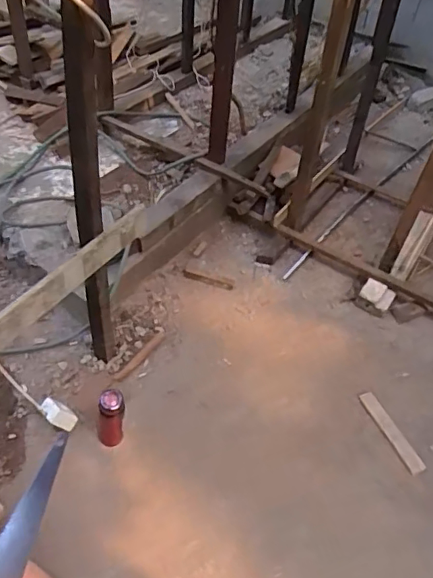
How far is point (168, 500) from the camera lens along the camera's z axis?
1582mm

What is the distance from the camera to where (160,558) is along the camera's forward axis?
1476 millimetres

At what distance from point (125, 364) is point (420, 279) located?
48.42 inches

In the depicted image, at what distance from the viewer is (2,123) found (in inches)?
94.99

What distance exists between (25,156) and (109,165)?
1.220 feet

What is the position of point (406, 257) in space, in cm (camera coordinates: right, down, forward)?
(77.5, -13.4, 219.4)

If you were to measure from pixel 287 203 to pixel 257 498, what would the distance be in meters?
1.194

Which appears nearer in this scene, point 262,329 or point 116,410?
point 116,410

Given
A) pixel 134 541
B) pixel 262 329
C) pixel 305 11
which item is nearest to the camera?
pixel 134 541

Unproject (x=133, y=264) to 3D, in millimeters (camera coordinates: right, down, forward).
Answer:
(-319, -97, 1997)

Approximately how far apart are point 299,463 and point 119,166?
1.398 m

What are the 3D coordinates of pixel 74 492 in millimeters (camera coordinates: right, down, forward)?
(-406, 571, 1555)

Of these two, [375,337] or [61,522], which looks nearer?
[61,522]

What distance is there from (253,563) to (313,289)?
101.9 cm

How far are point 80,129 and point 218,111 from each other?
1052mm

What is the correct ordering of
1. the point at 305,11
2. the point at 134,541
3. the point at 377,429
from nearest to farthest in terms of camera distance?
the point at 134,541
the point at 377,429
the point at 305,11

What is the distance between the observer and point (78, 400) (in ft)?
5.702

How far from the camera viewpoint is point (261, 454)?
1.687 m

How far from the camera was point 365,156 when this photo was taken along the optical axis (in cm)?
279.5

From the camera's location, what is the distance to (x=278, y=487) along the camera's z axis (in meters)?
1.629

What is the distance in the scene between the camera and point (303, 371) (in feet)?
6.236

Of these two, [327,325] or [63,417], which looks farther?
[327,325]

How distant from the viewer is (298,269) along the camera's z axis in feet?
7.238
